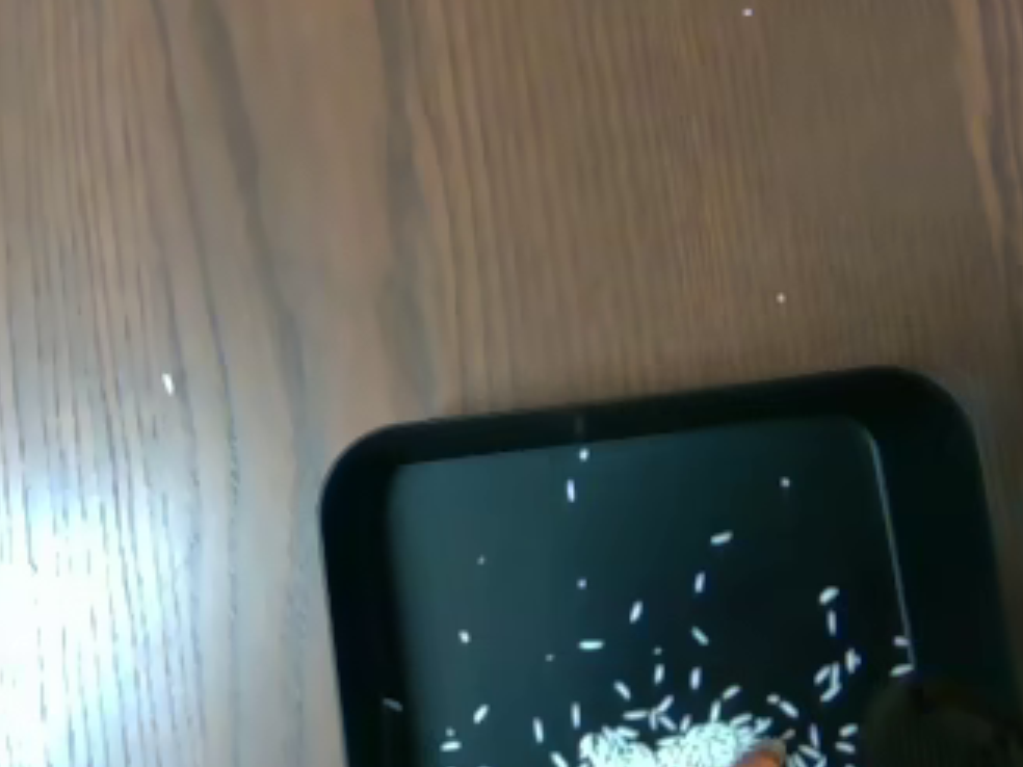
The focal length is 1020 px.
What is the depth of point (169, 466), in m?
0.33
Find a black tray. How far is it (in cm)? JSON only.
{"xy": [815, 466], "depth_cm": 32.1}
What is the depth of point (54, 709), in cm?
32.4
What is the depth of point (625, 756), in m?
0.31
